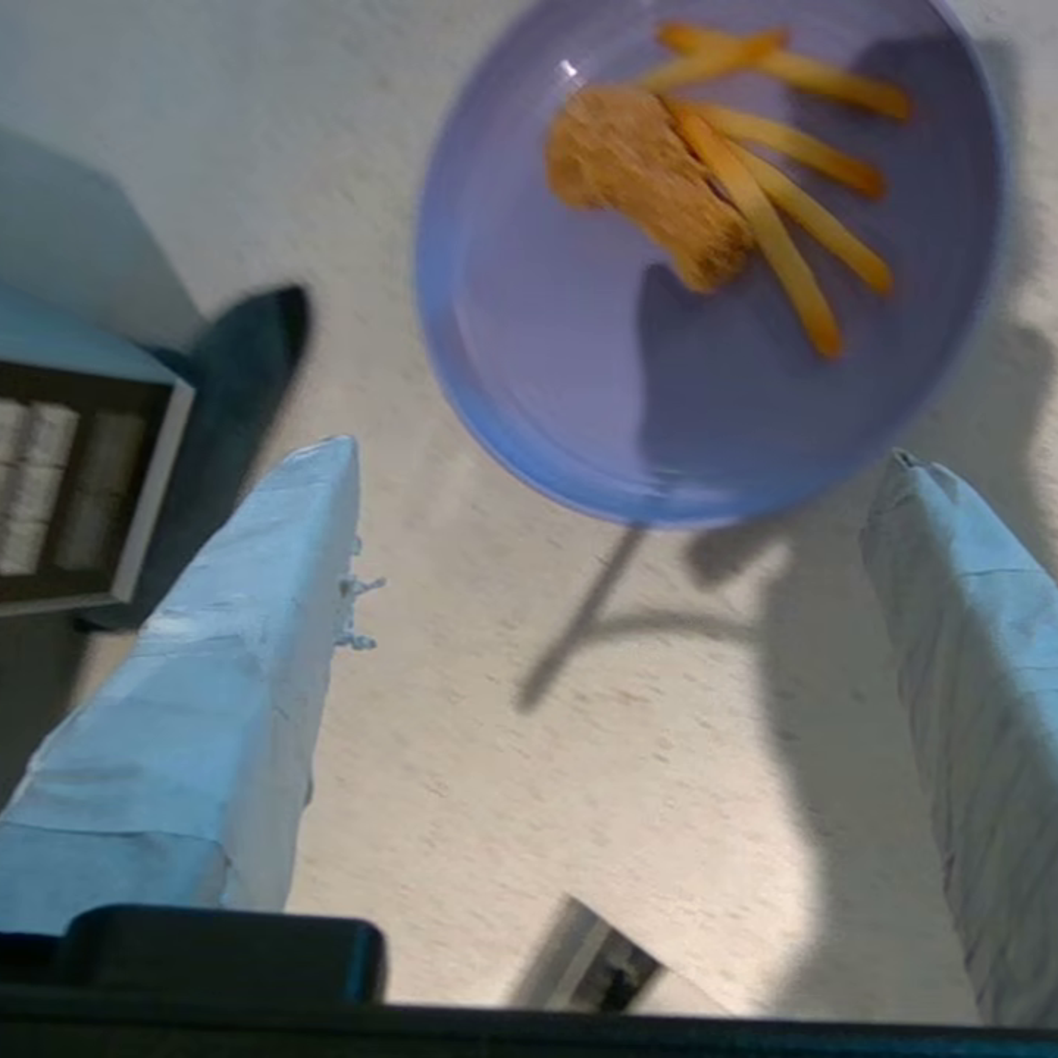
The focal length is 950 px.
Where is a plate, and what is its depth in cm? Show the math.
Position in the image: (645, 394)
Edge pixels: (416, 263), (995, 263)
Apparent size = 995 - 416 = 579 px
True size ≈ 19.1 cm
Depth = focal length * true size / apparent size = 950 * 19.1 / 579 = 31.3 cm
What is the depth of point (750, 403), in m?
0.32
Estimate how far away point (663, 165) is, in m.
0.30
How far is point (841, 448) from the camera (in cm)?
29.6
